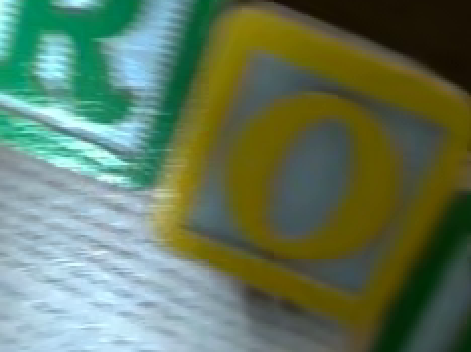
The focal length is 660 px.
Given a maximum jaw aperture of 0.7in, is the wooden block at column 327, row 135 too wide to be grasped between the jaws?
yes
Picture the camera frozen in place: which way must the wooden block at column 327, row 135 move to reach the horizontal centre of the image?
left
